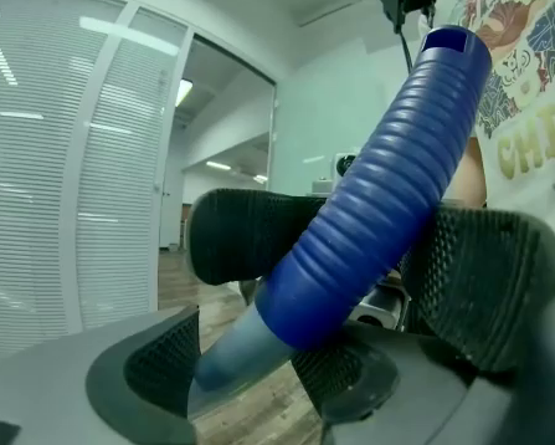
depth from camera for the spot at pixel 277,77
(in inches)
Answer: 64 in
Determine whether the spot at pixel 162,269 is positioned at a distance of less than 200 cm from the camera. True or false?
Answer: false
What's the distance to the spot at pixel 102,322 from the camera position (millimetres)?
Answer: 744 mm
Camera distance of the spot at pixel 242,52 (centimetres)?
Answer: 129 cm
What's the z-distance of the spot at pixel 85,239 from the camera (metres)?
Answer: 0.67 m
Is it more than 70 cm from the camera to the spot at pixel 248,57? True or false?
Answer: true
